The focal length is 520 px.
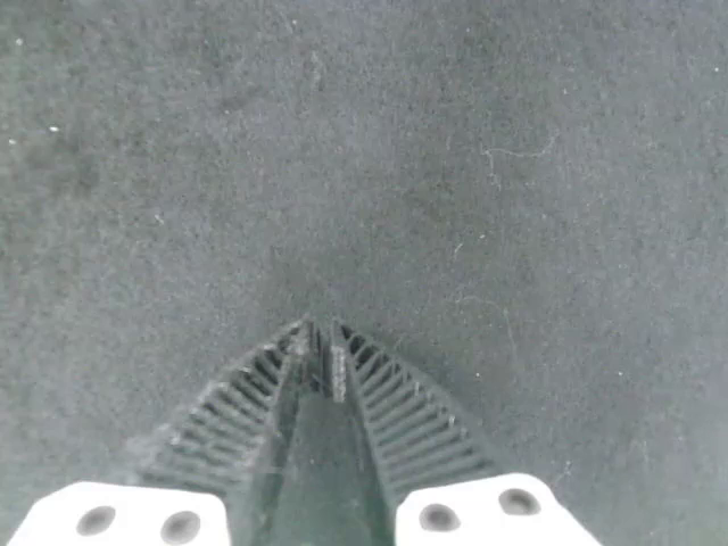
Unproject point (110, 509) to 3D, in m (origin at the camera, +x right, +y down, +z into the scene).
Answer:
(-0.036, 0.036, 0.076)

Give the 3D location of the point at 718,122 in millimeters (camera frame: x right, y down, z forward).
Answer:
(108, -44, 155)

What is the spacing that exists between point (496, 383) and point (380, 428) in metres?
0.06

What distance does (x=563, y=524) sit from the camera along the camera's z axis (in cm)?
7.5

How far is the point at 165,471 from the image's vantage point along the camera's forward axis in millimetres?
86

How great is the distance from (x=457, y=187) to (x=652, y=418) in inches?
3.69

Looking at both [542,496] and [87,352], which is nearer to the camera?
[542,496]

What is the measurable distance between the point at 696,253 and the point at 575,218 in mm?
42

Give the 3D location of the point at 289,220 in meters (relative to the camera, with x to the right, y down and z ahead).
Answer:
(-0.018, -0.013, 0.136)

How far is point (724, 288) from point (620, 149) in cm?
5.6

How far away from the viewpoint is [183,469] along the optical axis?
0.09m

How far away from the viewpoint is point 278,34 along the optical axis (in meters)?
0.13

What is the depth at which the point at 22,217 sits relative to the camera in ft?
0.41

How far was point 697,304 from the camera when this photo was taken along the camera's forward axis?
158mm

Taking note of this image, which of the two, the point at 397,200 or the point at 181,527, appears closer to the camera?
the point at 181,527

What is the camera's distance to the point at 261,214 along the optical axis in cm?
13.4

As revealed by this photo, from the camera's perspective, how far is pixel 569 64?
0.14m

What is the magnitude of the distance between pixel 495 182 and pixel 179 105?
86 mm

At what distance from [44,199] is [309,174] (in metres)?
0.06

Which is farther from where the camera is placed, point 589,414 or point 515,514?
point 589,414

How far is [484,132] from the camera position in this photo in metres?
0.14
